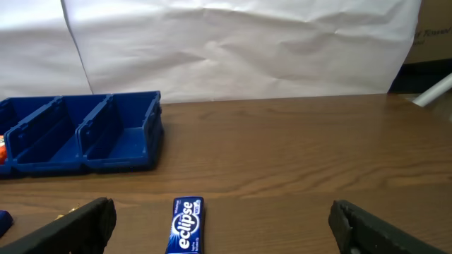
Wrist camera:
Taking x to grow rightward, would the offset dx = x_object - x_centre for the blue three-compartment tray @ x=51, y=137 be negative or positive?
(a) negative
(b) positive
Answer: a
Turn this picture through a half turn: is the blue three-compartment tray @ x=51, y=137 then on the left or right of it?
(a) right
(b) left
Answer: a
